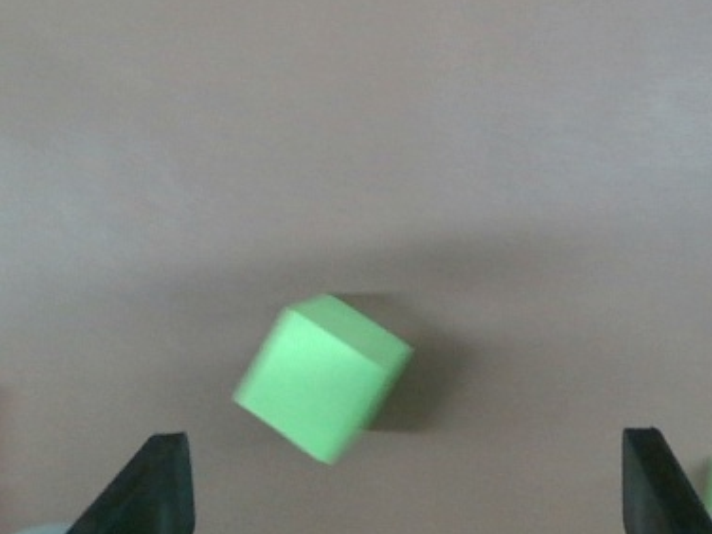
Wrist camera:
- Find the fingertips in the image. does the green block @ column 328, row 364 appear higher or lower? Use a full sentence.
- In the image, the green block @ column 328, row 364 appears higher than the fingertips.
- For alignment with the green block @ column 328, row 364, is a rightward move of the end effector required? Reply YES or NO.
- NO
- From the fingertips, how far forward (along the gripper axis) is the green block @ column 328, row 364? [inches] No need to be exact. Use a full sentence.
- The green block @ column 328, row 364 lies ahead of the gripper tips, along the gripper axis, by 8in.
